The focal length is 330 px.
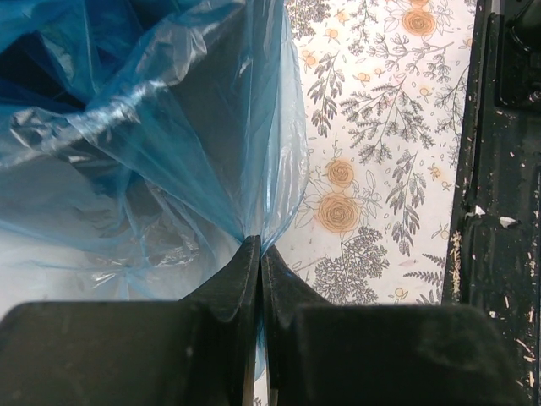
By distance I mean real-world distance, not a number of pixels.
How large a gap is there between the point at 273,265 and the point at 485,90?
15.15 inches

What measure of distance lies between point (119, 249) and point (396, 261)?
0.787 feet

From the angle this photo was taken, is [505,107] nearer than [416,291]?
No

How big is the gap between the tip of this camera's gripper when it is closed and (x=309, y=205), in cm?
18.1

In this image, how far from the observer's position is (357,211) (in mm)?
322

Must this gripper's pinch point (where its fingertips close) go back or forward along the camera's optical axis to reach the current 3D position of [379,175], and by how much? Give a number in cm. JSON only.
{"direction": "forward", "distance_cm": 18.4}

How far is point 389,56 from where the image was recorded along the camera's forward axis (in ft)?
1.23

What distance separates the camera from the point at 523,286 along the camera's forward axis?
0.995 ft

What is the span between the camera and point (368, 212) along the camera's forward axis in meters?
0.32

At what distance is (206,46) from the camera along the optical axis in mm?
120

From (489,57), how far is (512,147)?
0.375 ft

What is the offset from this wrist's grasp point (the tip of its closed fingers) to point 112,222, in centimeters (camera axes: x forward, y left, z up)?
(2.6, 7.9, 0.9)

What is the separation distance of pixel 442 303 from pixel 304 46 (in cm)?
30.5

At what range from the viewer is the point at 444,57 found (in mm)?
376

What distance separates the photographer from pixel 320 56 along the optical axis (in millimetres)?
375

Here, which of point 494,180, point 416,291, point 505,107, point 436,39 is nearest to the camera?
point 416,291

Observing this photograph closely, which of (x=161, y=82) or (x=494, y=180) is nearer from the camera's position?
(x=161, y=82)

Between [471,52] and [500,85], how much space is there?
52 mm

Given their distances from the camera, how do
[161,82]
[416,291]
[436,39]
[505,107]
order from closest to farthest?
1. [161,82]
2. [416,291]
3. [505,107]
4. [436,39]

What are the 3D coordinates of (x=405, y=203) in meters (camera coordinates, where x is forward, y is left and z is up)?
(0.324, -0.139, 0.003)

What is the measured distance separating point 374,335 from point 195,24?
12.3 cm

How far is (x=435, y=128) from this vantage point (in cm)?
34.9

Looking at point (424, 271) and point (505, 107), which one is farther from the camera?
point (505, 107)

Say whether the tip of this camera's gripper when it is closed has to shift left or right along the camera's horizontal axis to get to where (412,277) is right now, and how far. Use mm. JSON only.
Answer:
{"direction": "right", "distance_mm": 138}

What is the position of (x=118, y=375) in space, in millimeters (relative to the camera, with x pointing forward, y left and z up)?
(29, 13, -15)

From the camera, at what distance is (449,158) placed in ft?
1.11

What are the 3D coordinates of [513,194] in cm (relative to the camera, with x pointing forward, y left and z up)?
(33.0, -25.1, 1.1)
